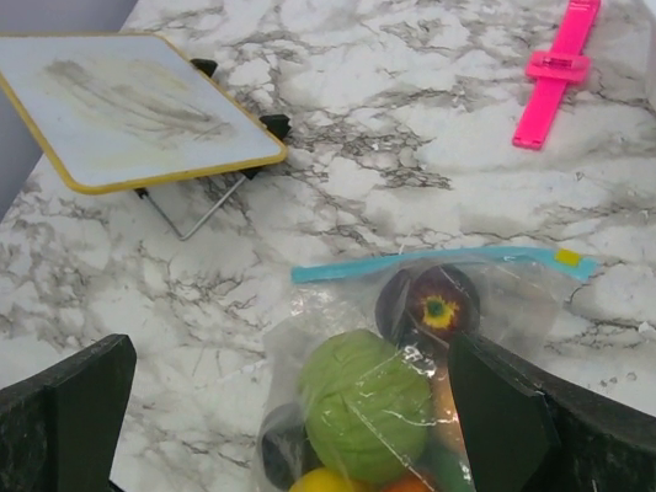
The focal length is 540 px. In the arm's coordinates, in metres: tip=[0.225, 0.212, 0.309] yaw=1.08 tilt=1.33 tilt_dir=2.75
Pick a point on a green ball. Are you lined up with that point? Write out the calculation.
Green ball: pixel (364, 391)
Where the gripper would land if lowered vertically: (437, 440)
Gap right in the image ≈ -0.038 m
Gap up in the image ≈ 0.028 m
Image right, in the arm's axes = (cos(yaw), sin(yaw)) = (cos(1.08), sin(1.08)) = (0.471, 0.882)
Image up, in the arm's axes = (-sin(yaw), cos(yaw)) = (-0.882, 0.471)
Move = gap right × image right + gap up × image up = -0.038 × (0.471, 0.882) + 0.028 × (-0.882, 0.471) = (-0.043, -0.020) m
Goal = tip + move = (0.225, 0.212) + (-0.043, -0.020) = (0.182, 0.192) m
Distance to move = √((-0.043)² + (-0.020)²) = 0.047 m
Lined up (within 0.02 m)? 0.047 ≥ 0.02, so no
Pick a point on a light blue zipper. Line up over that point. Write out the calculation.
Light blue zipper: pixel (579, 268)
Where the gripper would land if lowered vertically: (437, 440)
Gap right in the image ≈ 0.108 m
Gap up in the image ≈ 0.130 m
Image right, in the arm's axes = (cos(yaw), sin(yaw)) = (cos(1.08), sin(1.08)) = (0.471, 0.882)
Image up, in the arm's axes = (-sin(yaw), cos(yaw)) = (-0.882, 0.471)
Move = gap right × image right + gap up × image up = 0.108 × (0.471, 0.882) + 0.130 × (-0.882, 0.471) = (-0.064, 0.156) m
Goal = tip + move = (0.225, 0.212) + (-0.064, 0.156) = (0.161, 0.368) m
Distance to move = √((-0.064)² + 0.156²) = 0.169 m
Lined up before the move (within 0.02 m)? 0.169 ≥ 0.02, so no
